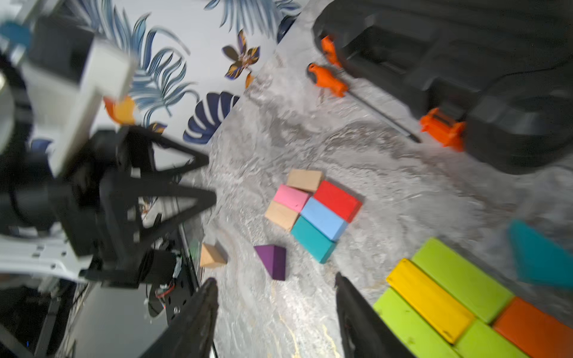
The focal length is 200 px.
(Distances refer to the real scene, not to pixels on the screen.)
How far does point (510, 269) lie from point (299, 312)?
0.672 feet

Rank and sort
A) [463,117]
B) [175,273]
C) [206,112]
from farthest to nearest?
[206,112]
[175,273]
[463,117]

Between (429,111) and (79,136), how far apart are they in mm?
314

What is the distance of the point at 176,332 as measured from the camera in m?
0.064

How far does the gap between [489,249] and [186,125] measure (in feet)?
2.211

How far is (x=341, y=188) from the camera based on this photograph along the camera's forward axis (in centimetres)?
28.5

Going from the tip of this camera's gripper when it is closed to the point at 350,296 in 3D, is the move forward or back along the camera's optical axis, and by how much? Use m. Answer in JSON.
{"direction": "back", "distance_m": 0.018}

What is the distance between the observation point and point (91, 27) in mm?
436

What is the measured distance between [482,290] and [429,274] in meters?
0.033

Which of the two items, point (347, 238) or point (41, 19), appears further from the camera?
point (347, 238)

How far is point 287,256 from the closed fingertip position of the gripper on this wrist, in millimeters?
207

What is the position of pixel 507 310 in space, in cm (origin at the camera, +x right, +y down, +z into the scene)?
(17.0, 9.4, 14.8)

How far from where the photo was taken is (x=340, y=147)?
0.315 m

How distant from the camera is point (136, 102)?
20.99 inches

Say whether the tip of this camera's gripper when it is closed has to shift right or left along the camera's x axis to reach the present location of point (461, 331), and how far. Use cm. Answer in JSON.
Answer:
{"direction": "right", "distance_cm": 14.4}

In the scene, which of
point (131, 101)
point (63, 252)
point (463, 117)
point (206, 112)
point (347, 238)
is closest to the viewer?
point (463, 117)

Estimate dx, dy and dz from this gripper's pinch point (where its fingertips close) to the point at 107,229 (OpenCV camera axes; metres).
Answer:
(-0.133, -0.011, 0.060)

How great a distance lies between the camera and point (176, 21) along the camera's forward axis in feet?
1.658

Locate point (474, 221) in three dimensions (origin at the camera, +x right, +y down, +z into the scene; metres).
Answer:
(0.186, 0.041, 0.189)

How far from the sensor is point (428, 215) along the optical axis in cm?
21.2

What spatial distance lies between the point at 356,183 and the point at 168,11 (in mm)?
579

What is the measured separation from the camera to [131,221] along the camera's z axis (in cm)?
15.8

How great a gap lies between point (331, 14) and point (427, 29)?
0.180 metres

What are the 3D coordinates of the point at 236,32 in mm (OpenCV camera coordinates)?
(-120, -385, 581)

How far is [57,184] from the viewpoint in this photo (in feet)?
0.466

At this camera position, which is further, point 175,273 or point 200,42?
point 200,42

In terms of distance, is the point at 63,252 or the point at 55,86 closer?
the point at 55,86
